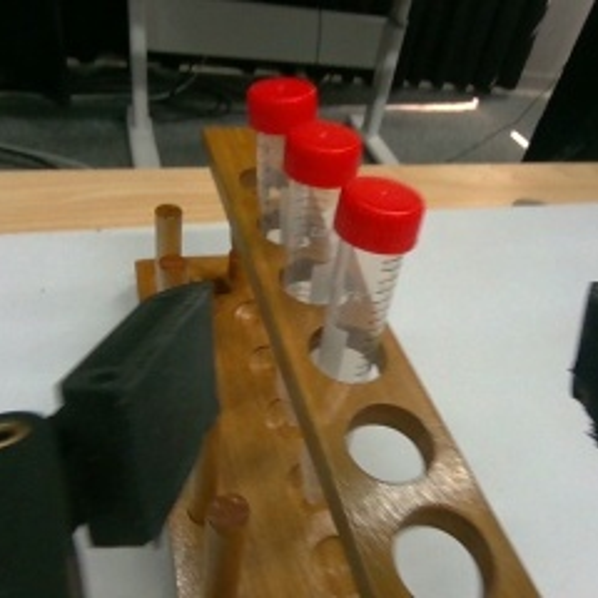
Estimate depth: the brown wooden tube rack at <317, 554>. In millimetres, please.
179 millimetres
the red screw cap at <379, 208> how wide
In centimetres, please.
1.8 centimetres
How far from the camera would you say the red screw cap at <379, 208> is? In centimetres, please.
12.2 centimetres
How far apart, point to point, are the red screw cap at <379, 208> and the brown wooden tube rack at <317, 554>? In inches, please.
4.8 inches
